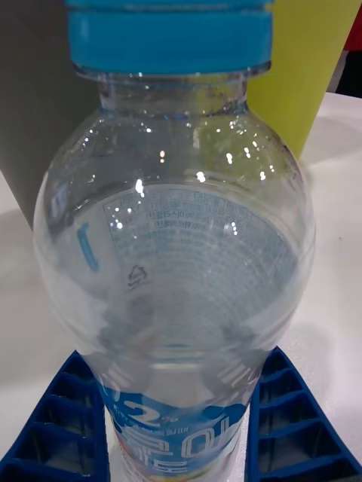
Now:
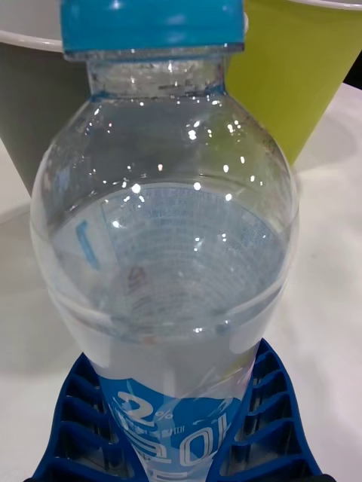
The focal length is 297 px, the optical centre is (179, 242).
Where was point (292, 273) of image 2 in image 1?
[318, 257]
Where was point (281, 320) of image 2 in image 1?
[313, 307]
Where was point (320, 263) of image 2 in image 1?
[350, 245]
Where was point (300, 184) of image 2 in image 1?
[311, 174]
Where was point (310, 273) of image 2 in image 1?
[339, 256]
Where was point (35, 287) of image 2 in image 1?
[13, 287]
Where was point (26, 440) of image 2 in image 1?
out of view
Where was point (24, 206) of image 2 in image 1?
[11, 212]
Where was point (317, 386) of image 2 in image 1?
out of view
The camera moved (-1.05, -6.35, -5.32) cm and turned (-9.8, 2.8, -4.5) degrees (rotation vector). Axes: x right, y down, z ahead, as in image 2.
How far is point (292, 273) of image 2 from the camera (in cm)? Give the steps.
In image 1: (318, 257)
Lens distortion: small
With the camera's turn undone = (318, 257) rotated by (9.8, -2.8, 4.5) degrees = (301, 216)
Disparity in y = 216 − 273 = -57 px
Pixels from centre = 216 − 242 = -26 px
Depth = (focal length × move down − pixels from centre × move ahead) / disparity = (297 × (-6.35) − (-26) × (-5.32)) / (-57) = (-1885.95 − 138.32) / (-57) = -2024.27 / (-57) = 35.5 cm
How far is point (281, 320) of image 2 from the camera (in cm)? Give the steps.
In image 1: (313, 307)
Lens distortion: small
With the camera's turn undone = (313, 307) rotated by (9.8, -2.8, 4.5) degrees = (290, 264)
Disparity in y = 264 − 320 = -56 px
Pixels from centre = 264 − 242 = 22 px
Depth = (focal length × move down − pixels from centre × move ahead) / disparity = (297 × (-6.35) − 22 × (-5.32)) / (-56) = (-1885.95 − (-117.04)) / (-56) = -1768.91 / (-56) = 31.6 cm
